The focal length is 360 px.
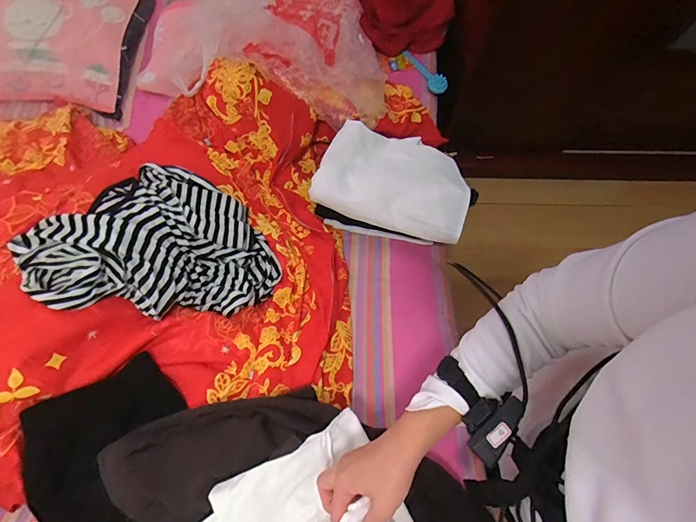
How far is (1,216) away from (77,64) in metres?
0.577

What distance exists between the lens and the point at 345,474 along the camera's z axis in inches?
15.61

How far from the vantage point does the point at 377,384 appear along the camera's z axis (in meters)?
0.716

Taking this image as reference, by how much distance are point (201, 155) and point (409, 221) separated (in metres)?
0.503

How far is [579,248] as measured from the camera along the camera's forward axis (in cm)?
145.5

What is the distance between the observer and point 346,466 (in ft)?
1.314

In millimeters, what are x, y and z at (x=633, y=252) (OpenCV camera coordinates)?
(221, -7, 282)

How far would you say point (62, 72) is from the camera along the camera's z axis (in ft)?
3.396

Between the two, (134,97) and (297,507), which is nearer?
(297,507)

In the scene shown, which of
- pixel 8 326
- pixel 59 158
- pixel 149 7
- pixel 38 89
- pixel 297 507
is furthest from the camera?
pixel 149 7

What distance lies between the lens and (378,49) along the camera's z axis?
1102 mm

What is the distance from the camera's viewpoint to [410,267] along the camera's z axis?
2.865 ft

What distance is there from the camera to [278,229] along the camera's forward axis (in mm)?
899

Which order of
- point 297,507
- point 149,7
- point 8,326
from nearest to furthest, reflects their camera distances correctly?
point 297,507 < point 8,326 < point 149,7

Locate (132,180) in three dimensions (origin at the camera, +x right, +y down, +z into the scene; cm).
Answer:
(-45.6, -16.9, 76.9)

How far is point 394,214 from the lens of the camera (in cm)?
85.5

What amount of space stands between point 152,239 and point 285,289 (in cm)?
28.3

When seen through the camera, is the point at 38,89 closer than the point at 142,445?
No

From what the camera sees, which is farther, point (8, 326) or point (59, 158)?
point (59, 158)

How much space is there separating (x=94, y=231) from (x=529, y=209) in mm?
1481

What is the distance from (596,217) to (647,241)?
1449 mm

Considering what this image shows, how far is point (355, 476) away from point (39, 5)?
1428 mm

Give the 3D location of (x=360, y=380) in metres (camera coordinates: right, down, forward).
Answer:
(0.025, 0.233, 0.712)
